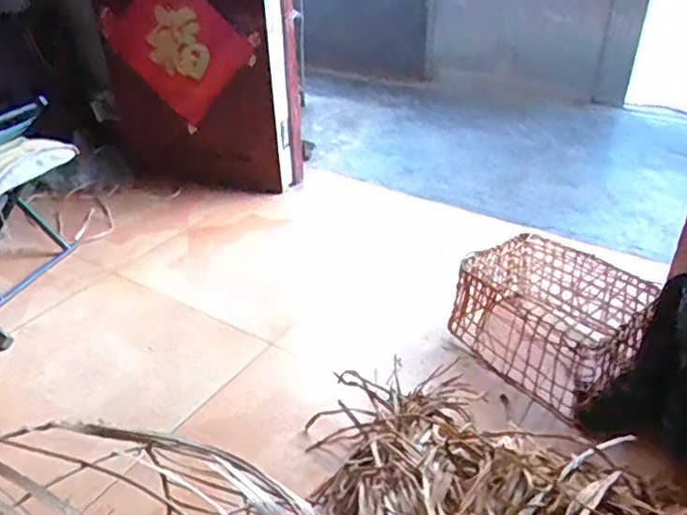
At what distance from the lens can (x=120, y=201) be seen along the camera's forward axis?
2034mm

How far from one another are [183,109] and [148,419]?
1173 mm

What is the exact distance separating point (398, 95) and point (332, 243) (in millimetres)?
1131

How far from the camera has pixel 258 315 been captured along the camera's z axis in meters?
1.622

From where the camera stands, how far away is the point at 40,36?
2105 millimetres

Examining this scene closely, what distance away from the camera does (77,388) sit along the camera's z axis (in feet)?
4.491

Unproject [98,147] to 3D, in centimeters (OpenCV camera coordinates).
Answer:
(-91.9, -41.4, 223.7)

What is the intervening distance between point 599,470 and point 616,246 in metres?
0.929

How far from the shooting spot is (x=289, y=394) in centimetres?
134.1

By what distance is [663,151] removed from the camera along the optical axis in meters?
2.330

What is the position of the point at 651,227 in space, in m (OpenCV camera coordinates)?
(0.978, -0.094, 1.897)

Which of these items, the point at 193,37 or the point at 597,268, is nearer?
the point at 597,268

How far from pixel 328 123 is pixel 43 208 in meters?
1.240

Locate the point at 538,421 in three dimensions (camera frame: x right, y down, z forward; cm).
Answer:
(41.7, 35.0, 127.6)

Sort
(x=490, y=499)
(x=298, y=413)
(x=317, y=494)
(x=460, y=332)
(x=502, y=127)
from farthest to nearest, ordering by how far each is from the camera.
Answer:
(x=502, y=127) > (x=460, y=332) > (x=298, y=413) > (x=317, y=494) > (x=490, y=499)

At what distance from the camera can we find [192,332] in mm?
1525

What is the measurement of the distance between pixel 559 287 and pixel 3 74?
1914 mm

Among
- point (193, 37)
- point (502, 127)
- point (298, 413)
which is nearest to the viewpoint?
point (298, 413)

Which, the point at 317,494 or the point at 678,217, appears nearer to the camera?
the point at 317,494

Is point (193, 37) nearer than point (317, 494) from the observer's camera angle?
No

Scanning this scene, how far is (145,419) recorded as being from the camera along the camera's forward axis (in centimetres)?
129.6

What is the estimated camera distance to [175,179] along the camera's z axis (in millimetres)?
2324

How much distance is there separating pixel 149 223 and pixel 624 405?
1450 mm
